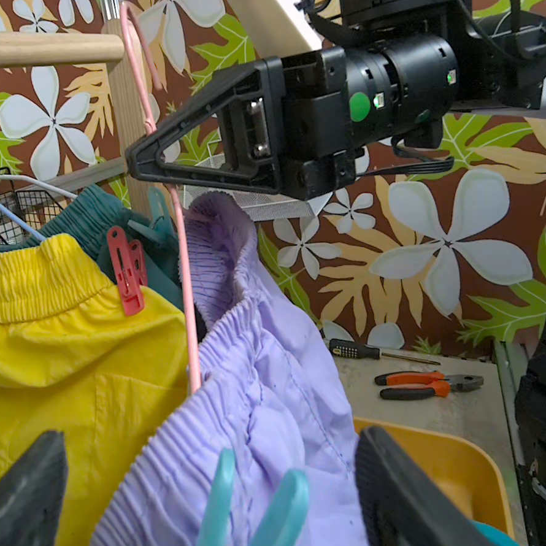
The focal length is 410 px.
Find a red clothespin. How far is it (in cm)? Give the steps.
Location: (125, 252)
Opposite edges: (120, 227), (139, 311)
Size in pixels = √((139 - 120)² + (311 - 227)²) = 86 px
Actual size ≈ 5.2 cm
Depth = focal length × actual size / size in pixels = 410 × 5.2 / 86 = 24.8 cm
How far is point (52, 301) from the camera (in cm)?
27.2
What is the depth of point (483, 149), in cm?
68.2
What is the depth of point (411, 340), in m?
0.837
